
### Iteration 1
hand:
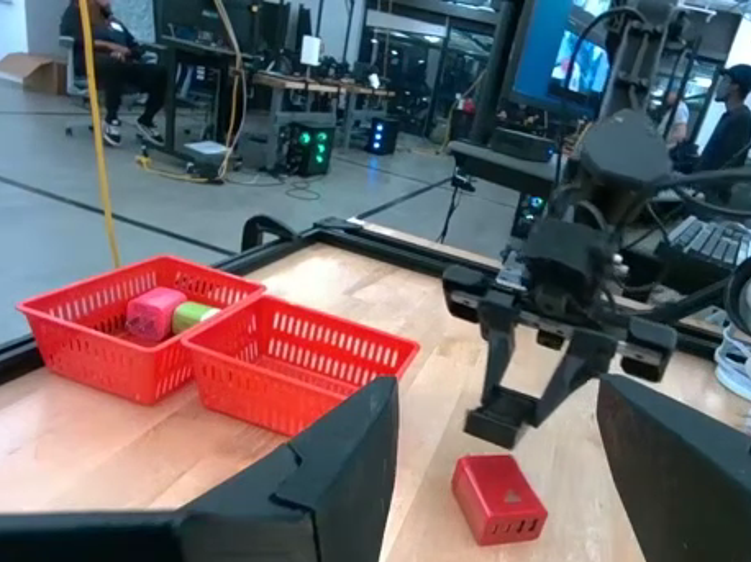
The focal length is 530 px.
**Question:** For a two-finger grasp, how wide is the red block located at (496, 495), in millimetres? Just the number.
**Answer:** 49


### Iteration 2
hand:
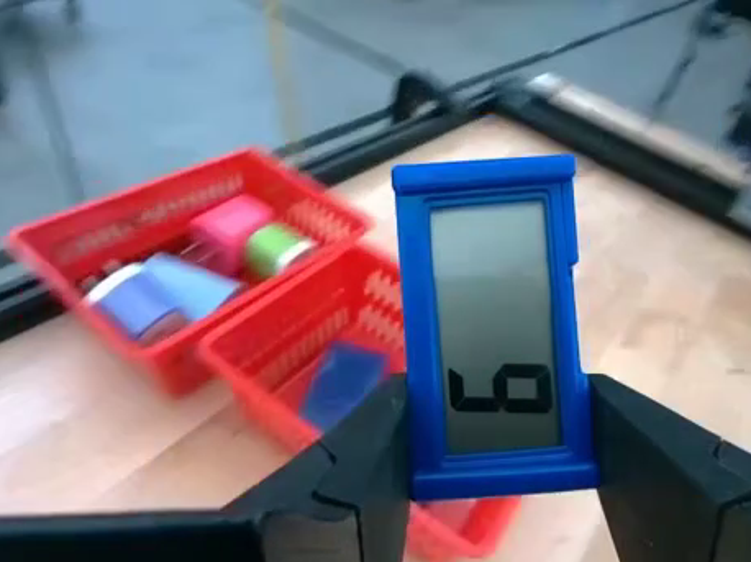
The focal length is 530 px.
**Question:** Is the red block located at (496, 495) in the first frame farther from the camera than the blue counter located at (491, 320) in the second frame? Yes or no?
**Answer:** yes

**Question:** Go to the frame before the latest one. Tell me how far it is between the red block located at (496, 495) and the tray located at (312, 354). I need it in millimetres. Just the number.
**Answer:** 211

